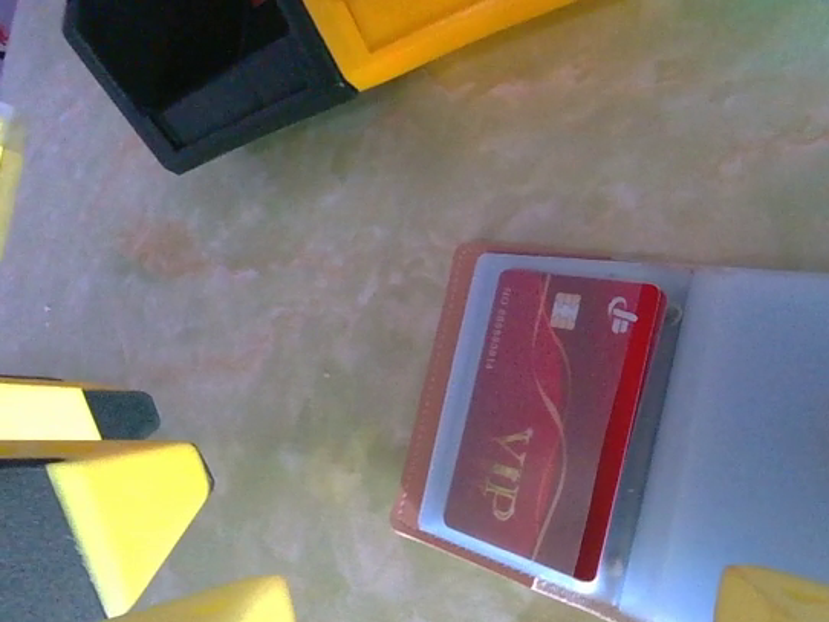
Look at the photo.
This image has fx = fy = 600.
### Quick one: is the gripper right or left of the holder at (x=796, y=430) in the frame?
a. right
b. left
b. left

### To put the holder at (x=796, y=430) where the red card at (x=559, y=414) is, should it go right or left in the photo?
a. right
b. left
b. left

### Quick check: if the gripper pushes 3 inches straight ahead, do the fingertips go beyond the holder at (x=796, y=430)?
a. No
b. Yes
b. Yes

